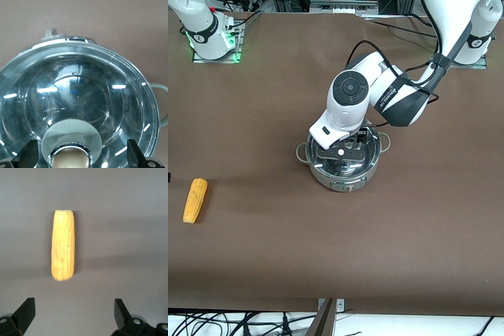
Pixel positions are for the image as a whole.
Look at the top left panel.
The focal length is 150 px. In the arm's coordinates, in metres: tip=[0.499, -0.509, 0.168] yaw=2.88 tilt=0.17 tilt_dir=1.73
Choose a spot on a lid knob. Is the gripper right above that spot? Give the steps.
Lid knob: at (70, 161)
Where the gripper would land: (83, 142)
Error right in the picture ≈ -0.013 m
Error up in the picture ≈ -0.003 m
Picture right, in the arm's axes = (cos(yaw), sin(yaw)) = (cos(2.88), sin(2.88)) = (-0.966, 0.259)
Picture up, in the arm's axes = (-sin(yaw), cos(yaw)) = (-0.259, -0.966)
Move = error right × picture right + error up × picture up = -0.013 × (-0.966, 0.259) + (-0.003) × (-0.259, -0.966) = (0.013, 0.000) m
Target = tip + move = (0.499, -0.509) + (0.013, 0.000) = (0.512, -0.509) m
Distance to move = √(0.013² + 0.000²) = 0.013 m
Lined up (within 0.02 m)? 0.013 < 0.02, so yes
